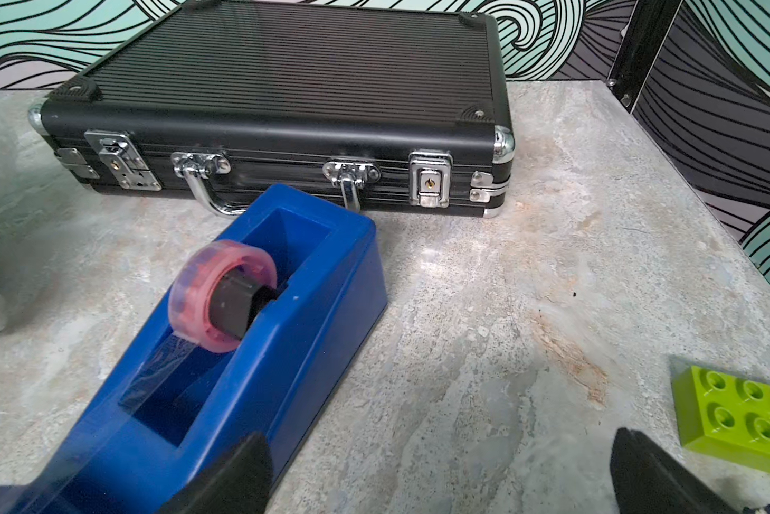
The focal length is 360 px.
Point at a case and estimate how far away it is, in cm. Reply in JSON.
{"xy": [291, 61], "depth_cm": 27.1}
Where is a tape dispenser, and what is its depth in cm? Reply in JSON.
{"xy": [269, 347], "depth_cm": 12.8}
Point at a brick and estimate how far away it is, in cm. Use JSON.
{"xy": [768, 425], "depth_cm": 16.3}
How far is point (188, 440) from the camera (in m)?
0.117
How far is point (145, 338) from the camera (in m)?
0.133
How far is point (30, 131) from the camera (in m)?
0.301
